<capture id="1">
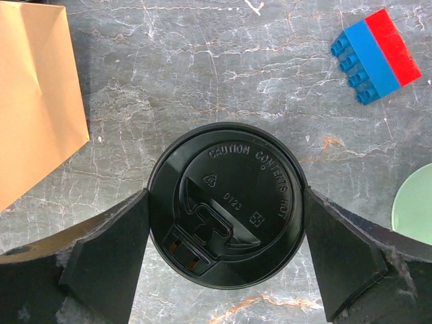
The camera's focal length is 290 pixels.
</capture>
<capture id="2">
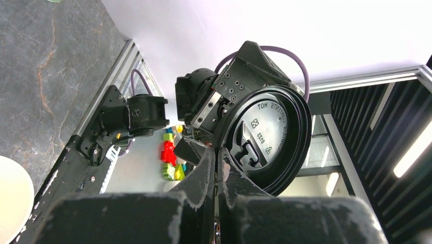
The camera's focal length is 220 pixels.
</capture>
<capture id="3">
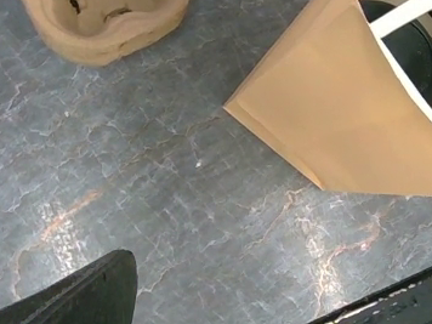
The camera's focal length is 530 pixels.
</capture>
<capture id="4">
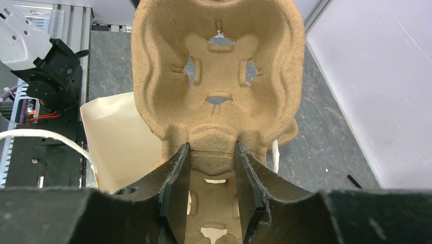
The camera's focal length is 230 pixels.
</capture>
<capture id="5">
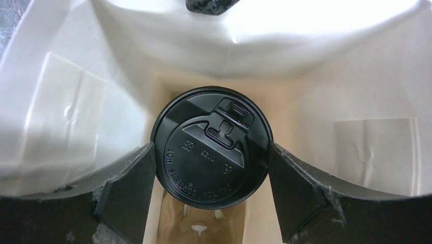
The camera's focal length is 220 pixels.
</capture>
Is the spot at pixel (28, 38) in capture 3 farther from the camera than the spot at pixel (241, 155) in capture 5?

Yes

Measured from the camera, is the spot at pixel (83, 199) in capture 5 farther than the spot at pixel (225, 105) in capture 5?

No

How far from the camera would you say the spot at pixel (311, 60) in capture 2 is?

750 mm

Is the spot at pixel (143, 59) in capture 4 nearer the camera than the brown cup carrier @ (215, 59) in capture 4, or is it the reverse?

The spot at pixel (143, 59) in capture 4

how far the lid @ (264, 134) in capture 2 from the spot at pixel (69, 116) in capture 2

403 mm

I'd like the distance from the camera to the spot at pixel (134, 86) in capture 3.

432 mm

